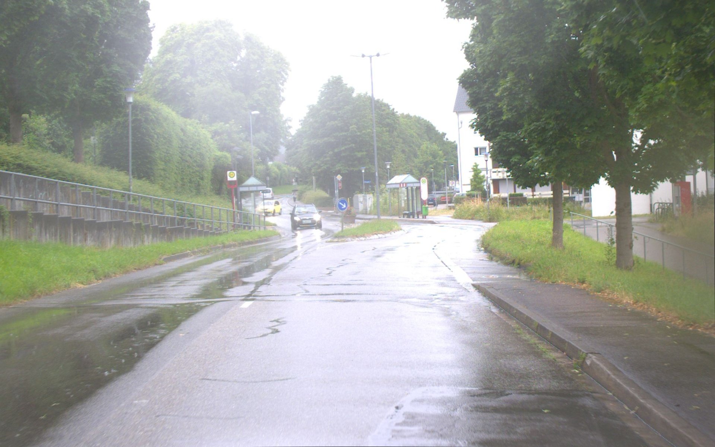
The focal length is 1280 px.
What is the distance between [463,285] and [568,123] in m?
7.47

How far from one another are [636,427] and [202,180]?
199 ft

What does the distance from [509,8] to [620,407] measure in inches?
654

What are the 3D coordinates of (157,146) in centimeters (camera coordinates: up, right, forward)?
(306, -838, 5414)

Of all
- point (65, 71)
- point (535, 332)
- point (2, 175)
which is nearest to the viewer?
point (535, 332)

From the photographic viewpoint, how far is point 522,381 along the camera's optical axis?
405 inches

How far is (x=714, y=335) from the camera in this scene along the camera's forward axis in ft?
41.1

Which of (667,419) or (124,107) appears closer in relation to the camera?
(667,419)

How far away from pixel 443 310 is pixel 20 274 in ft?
24.1

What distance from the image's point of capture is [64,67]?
37.7 metres

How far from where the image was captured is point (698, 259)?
127 feet

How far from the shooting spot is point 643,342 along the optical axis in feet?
39.1

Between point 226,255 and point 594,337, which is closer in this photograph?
point 594,337

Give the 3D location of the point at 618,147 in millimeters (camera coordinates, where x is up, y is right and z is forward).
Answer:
(1480, 5464, 26491)

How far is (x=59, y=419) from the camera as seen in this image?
27.9 ft

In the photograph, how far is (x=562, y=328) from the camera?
13603 millimetres

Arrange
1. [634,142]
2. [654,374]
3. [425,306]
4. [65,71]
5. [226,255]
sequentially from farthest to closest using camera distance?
1. [226,255]
2. [65,71]
3. [634,142]
4. [425,306]
5. [654,374]

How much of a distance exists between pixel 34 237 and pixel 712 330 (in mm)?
17188

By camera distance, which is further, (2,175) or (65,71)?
(65,71)

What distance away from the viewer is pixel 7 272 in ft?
66.3

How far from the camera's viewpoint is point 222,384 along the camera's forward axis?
1014cm

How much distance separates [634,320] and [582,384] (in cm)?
390

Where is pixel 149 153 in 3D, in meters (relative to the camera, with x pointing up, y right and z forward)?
(2.76, -8.71, 54.16)
